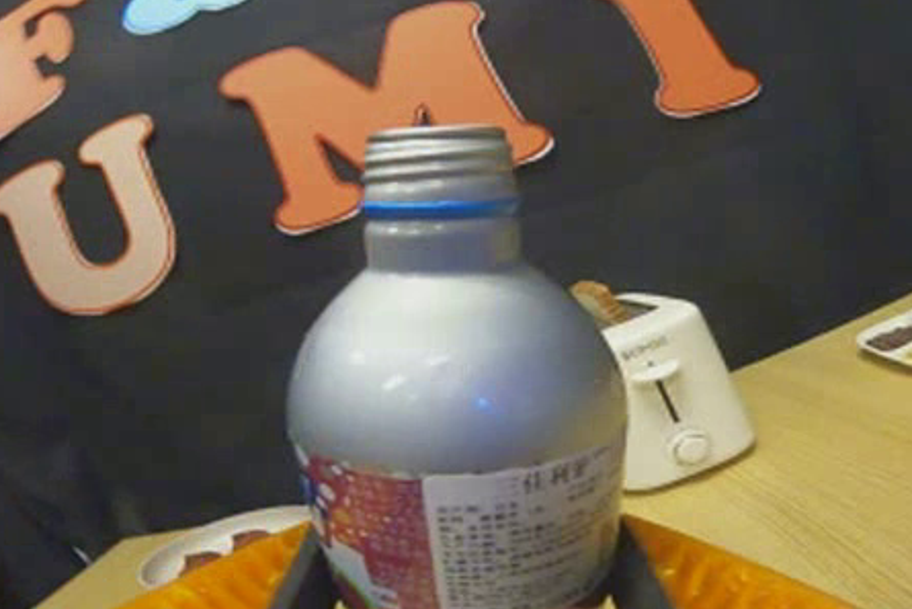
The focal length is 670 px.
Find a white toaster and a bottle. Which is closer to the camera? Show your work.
White toaster: pixel (689, 423), depth ~ 47.9 cm
Bottle: pixel (453, 396), depth ~ 10.3 cm
Depths: 10.3 < 47.9
Closer to the camera: bottle
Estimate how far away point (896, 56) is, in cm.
75.2
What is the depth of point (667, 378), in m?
0.481
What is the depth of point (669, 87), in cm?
84.4
